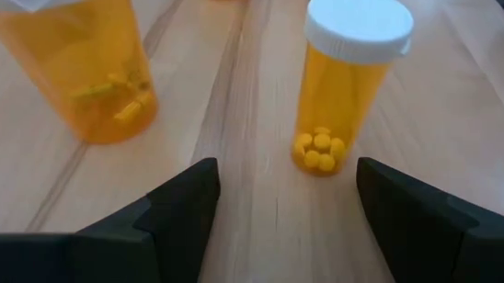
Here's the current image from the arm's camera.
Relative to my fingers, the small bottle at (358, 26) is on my right.
